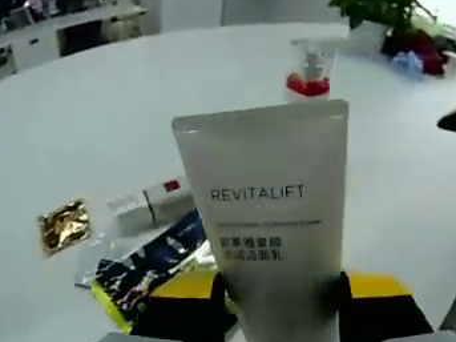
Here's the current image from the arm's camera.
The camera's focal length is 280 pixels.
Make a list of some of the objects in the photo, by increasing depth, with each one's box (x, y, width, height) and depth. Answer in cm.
1. black snack bag: [92, 210, 114, 121]; 20.0 cm
2. gold foil packet: [39, 200, 53, 57]; 24.4 cm
3. clear red container: [286, 40, 49, 58]; 26.3 cm

